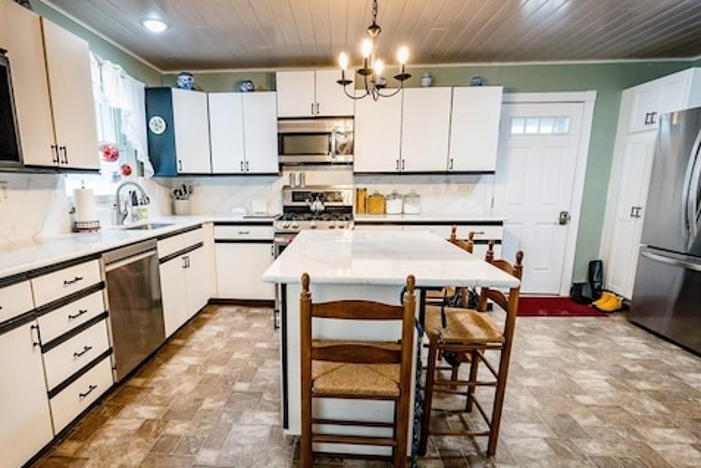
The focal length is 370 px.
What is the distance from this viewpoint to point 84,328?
184 centimetres

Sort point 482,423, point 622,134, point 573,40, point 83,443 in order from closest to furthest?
point 83,443
point 482,423
point 573,40
point 622,134

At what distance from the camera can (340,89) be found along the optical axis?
3.88m

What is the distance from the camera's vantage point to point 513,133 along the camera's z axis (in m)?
4.43

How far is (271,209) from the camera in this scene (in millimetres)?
4243

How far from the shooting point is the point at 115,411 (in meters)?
1.99

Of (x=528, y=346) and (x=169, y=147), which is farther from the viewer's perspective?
(x=169, y=147)

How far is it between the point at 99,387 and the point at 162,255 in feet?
3.55

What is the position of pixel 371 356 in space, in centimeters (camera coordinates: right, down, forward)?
(6, 43, 126)

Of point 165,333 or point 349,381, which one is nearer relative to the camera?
point 349,381

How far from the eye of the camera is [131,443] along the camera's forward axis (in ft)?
5.72

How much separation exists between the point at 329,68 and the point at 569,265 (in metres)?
3.57

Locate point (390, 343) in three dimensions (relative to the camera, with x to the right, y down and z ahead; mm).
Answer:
(163, 492, 1637)

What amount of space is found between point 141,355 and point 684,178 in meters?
4.33

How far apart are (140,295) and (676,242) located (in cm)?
417

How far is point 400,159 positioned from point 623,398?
8.91 feet

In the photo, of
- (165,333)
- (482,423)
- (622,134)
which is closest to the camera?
(482,423)

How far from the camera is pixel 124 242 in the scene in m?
2.19

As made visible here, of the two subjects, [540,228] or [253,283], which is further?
[540,228]

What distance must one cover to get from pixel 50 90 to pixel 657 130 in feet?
15.4

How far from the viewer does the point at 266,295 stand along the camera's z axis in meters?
3.88

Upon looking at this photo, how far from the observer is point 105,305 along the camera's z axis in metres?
2.03

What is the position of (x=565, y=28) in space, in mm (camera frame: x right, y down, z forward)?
(1734, -1683, 3341)
